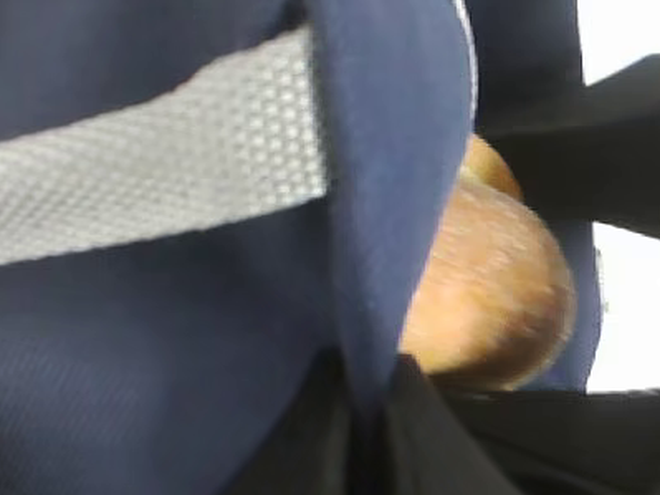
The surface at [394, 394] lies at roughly 10 cm from the camera.
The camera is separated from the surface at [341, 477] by 9 cm.
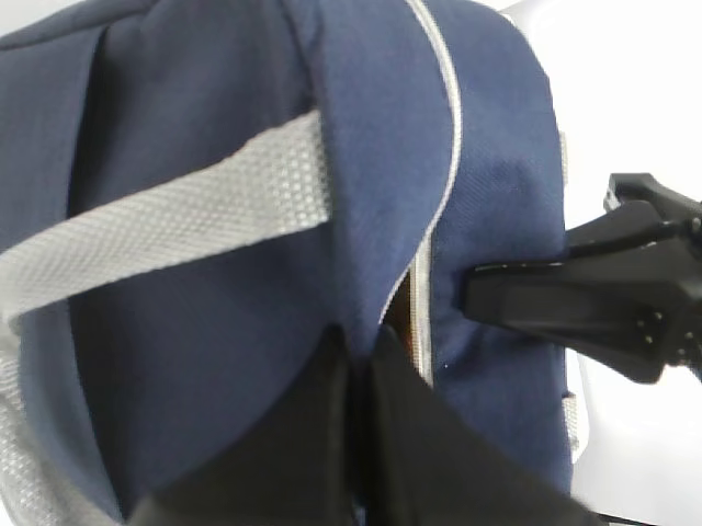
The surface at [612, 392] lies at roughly 83 cm from the camera.
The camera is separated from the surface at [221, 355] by 13 cm.
